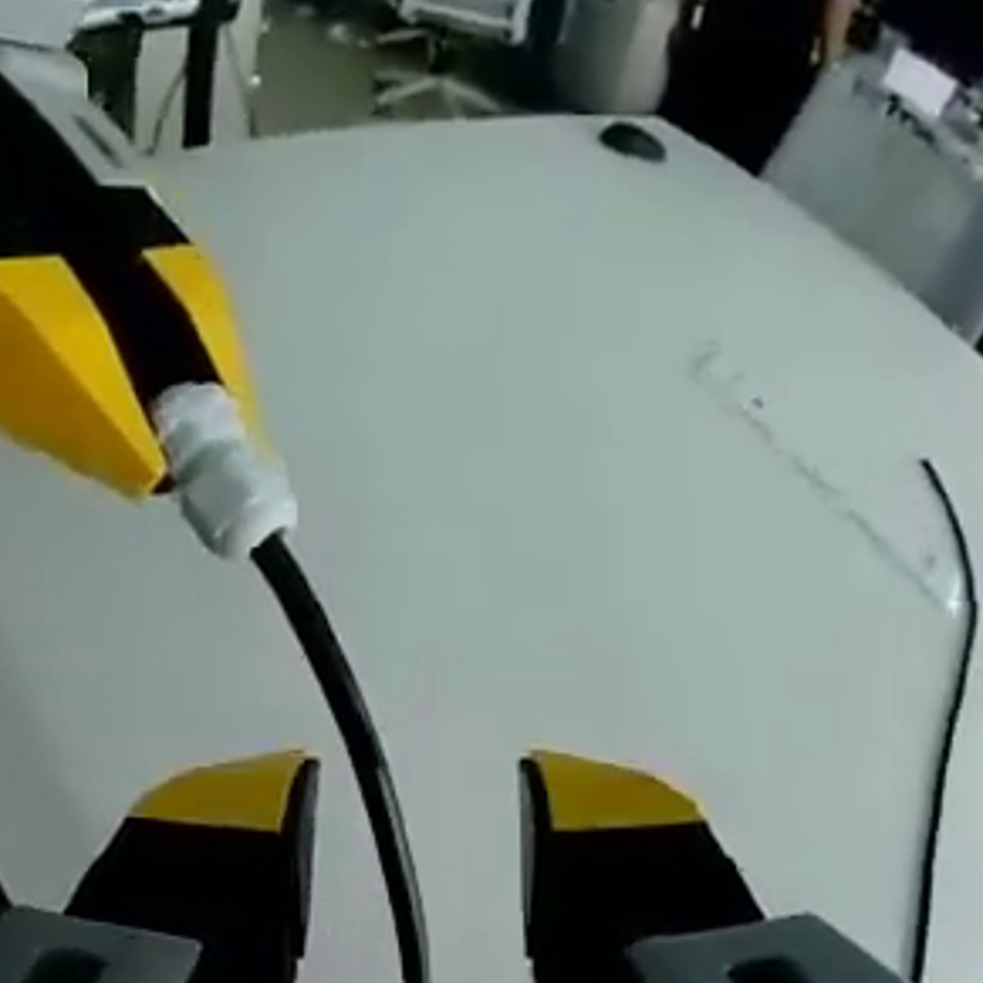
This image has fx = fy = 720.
In reality, the gland is 0.018 metres wide.
The range from the camera to the gland is 0.121 metres.
